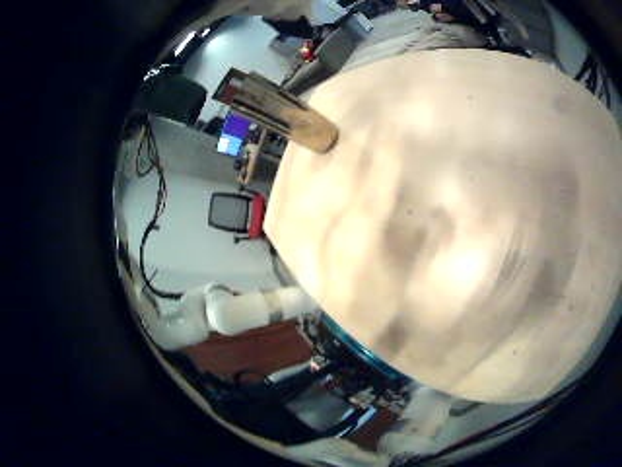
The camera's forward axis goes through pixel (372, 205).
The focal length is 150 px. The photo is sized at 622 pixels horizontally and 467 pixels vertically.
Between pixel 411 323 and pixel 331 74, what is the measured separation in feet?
10.415

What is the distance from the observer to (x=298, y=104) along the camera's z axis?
27.6 centimetres

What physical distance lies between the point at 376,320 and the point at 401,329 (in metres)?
0.053

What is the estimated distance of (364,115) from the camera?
0.348m

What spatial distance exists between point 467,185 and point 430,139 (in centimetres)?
10.9

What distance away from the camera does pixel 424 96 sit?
10.32 inches

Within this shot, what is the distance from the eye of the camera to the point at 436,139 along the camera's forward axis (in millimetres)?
237

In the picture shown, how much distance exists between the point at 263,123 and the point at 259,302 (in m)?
0.429

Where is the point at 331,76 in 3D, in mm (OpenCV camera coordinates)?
(-755, -2308, 2012)

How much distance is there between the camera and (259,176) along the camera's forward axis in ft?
6.141

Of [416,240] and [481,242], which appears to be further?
[416,240]

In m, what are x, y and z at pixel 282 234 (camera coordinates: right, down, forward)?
(-0.327, 0.104, 0.470)

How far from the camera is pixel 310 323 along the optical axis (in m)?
0.376

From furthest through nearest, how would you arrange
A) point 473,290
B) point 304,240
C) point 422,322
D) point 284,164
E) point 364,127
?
point 284,164
point 304,240
point 364,127
point 422,322
point 473,290

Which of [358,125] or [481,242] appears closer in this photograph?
[481,242]

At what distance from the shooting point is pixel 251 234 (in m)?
1.288

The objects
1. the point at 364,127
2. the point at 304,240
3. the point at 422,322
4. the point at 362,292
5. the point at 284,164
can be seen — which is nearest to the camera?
the point at 422,322

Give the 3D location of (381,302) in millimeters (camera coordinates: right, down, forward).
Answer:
(16, 179, 238)

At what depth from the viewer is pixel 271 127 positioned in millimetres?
260

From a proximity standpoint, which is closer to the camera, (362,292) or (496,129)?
(496,129)

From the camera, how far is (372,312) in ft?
0.800

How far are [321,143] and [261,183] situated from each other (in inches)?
89.53

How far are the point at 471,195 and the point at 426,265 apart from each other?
12.8cm
